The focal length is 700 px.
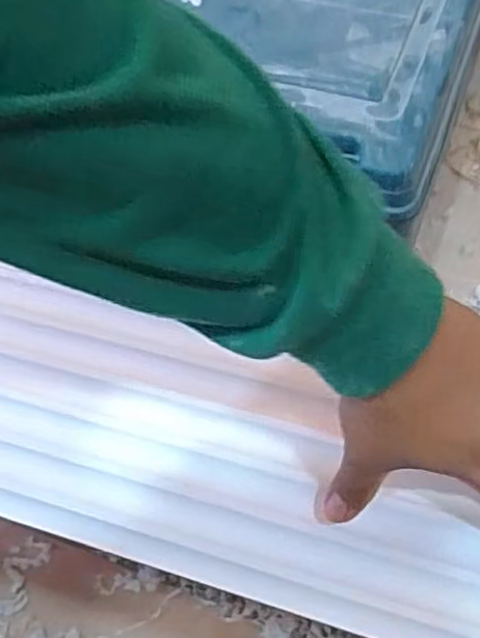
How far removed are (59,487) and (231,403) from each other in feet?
0.38

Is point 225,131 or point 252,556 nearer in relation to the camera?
point 225,131

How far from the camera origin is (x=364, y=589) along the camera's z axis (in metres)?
0.37

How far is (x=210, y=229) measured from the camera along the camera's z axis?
255 millimetres

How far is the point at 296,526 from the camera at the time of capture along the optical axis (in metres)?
0.40

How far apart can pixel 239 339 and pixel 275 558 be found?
6.42 inches

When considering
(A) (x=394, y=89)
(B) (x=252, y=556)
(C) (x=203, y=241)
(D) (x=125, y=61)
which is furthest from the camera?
(A) (x=394, y=89)

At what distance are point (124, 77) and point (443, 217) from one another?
34.5 centimetres

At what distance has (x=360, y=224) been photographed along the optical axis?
26.2 cm

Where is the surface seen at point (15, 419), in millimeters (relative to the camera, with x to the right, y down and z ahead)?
(-144, 67, 469)

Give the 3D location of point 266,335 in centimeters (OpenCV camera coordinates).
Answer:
(1.2, 0.7, 28.4)

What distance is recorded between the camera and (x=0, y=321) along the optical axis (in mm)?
511

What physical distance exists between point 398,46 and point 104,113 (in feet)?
0.94

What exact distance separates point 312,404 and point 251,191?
0.676ft

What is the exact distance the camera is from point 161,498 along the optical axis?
42.2 cm

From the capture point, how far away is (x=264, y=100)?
0.841ft

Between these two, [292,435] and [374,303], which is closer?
[374,303]

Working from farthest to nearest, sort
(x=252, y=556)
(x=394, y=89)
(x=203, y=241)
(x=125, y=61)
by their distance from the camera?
(x=394, y=89)
(x=252, y=556)
(x=203, y=241)
(x=125, y=61)

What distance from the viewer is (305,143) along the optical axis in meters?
0.26

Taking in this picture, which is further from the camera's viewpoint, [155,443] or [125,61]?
[155,443]

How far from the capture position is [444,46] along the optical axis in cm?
44.5

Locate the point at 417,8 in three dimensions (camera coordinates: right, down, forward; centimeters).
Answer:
(11.8, -20.3, 46.4)

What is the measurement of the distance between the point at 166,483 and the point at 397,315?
21.2 centimetres
